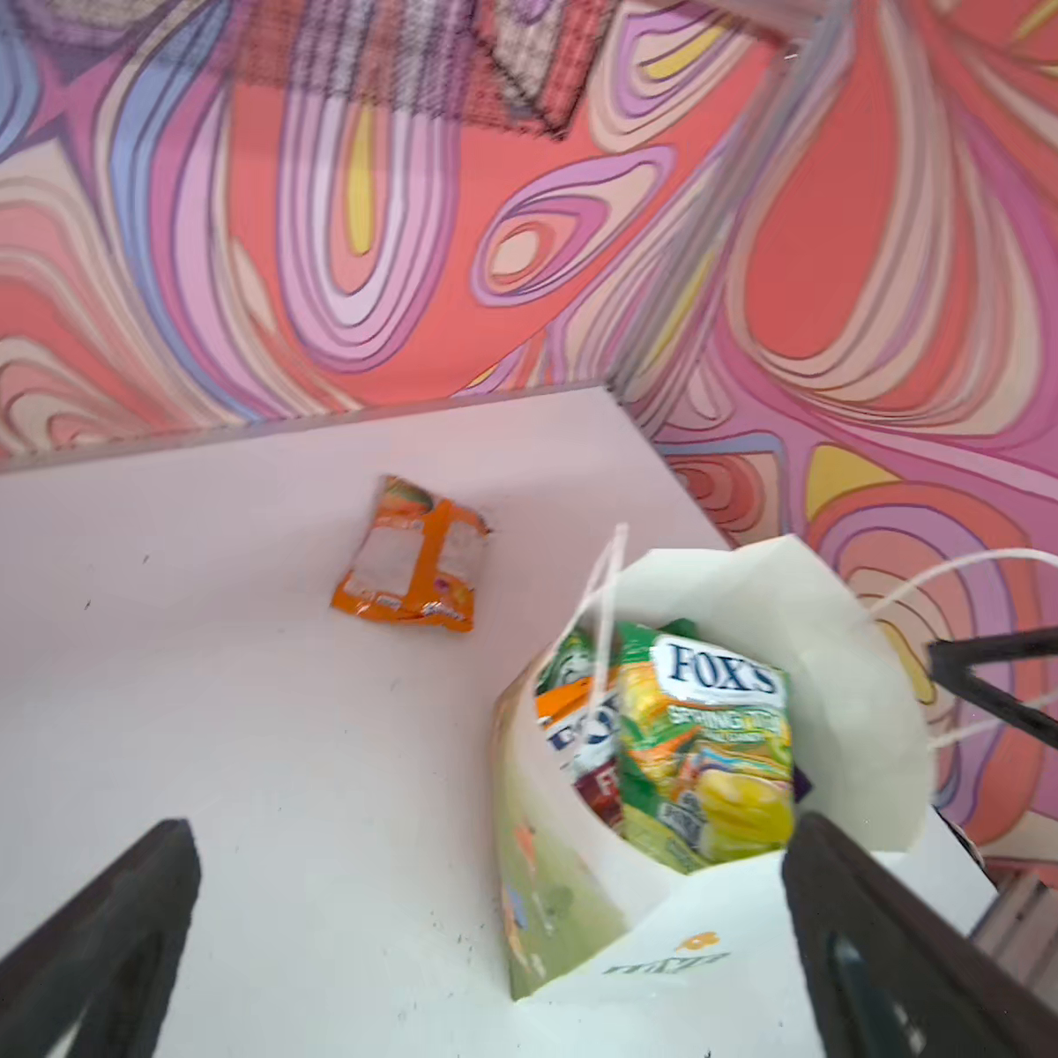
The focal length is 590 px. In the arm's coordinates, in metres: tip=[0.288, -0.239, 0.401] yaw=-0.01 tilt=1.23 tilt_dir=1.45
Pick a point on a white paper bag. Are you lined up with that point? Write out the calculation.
White paper bag: at (613, 923)
Where the gripper would land if lowered straight down: (280, 1044)
Offset right in the image ≈ 0.131 m
Offset up in the image ≈ 0.032 m
Image right, in the arm's axes = (cos(yaw), sin(yaw)) = (cos(-0.01), sin(-0.01)) = (1.000, -0.010)
Image up, in the arm's axes = (-sin(yaw), cos(yaw)) = (0.010, 1.000)
Move = offset right × image right + offset up × image up = 0.131 × (1.000, -0.010) + 0.032 × (0.010, 1.000) = (0.131, 0.031) m
Goal = tip + move = (0.288, -0.239) + (0.131, 0.031) = (0.419, -0.208) m
Length of the move = √(0.131² + 0.031²) = 0.135 m
Lined up (within 0.02 m)? 0.135 ≥ 0.02, so no
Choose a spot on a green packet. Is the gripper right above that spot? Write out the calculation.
Green packet: at (701, 703)
Where the gripper would land if lowered straight down: (280, 1044)
Offset right in the image ≈ 0.191 m
Offset up in the image ≈ 0.132 m
Image right, in the arm's axes = (cos(yaw), sin(yaw)) = (cos(-0.01), sin(-0.01)) = (1.000, -0.010)
Image up, in the arm's axes = (-sin(yaw), cos(yaw)) = (0.010, 1.000)
Move = offset right × image right + offset up × image up = 0.191 × (1.000, -0.010) + 0.132 × (0.010, 1.000) = (0.192, 0.130) m
Goal = tip + move = (0.288, -0.239) + (0.192, 0.130) = (0.480, -0.109) m
Length of the move = √(0.192² + 0.130²) = 0.232 m
Lined up (within 0.02 m)? 0.232 ≥ 0.02, so no
